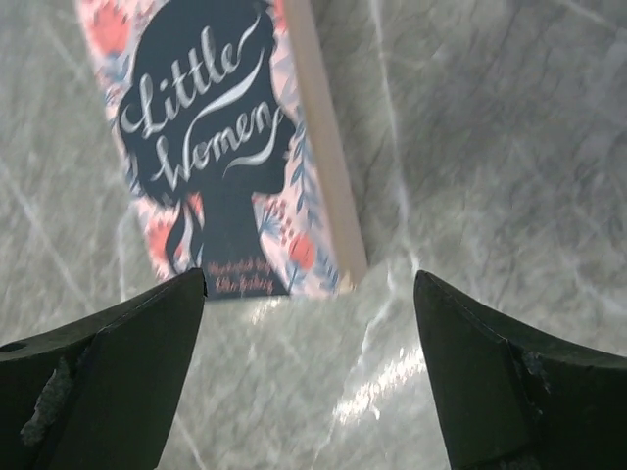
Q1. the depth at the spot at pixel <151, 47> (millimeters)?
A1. Around 201 millimeters.

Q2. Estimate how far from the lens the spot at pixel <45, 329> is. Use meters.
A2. 0.320 meters or so.

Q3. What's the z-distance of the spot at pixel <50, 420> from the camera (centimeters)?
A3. Close to 6.7 centimeters.

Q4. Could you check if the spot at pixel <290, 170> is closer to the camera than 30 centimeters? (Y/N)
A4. Y

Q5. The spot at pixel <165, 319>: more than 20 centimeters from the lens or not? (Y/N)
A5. N

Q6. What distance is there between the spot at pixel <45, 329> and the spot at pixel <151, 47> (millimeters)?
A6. That's roughly 259 millimeters.

